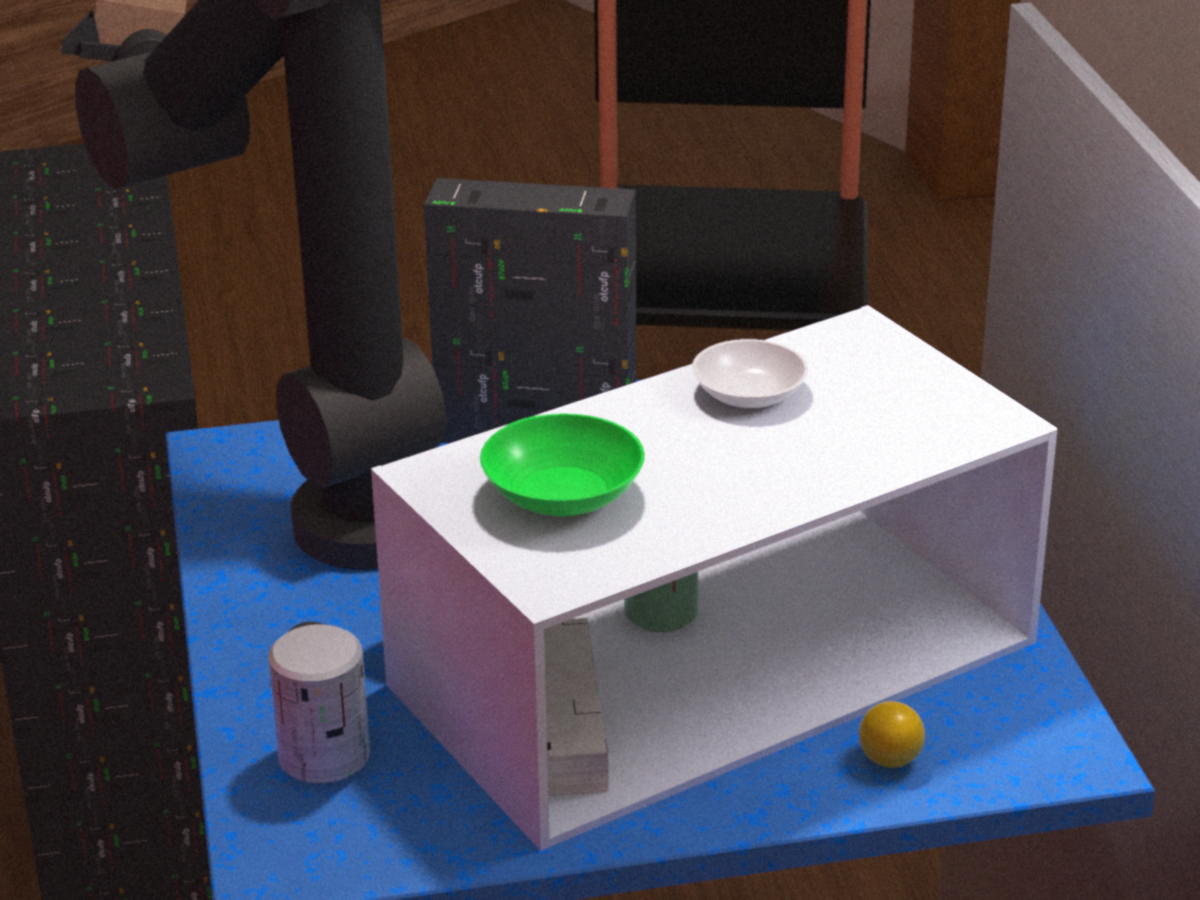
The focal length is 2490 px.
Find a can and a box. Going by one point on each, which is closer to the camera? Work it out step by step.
Can: at (319, 703), depth ~ 195.0 cm
Box: at (528, 297), depth ~ 234.0 cm
Depths: 195.0 < 234.0
Closer: can
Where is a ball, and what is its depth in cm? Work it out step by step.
Position in the image: (891, 734)
Opposite edges: (859, 735), (924, 735)
Apparent span = 924 - 859 = 65 px
Real span ~ 5.1 cm
Depth = focal length * real span / apparent span = 2490 * 5.1 / 65 = 195.4 cm
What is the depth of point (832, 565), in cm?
223.9
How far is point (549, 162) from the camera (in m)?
5.12
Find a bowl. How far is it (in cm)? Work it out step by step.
Position in the image: (750, 372)
Opposite edges: (694, 373), (807, 373)
Apparent span = 807 - 694 = 113 px
Real span ~ 9.4 cm
Depth = focal length * real span / apparent span = 2490 * 9.4 / 113 = 207.1 cm
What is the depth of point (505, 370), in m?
2.39
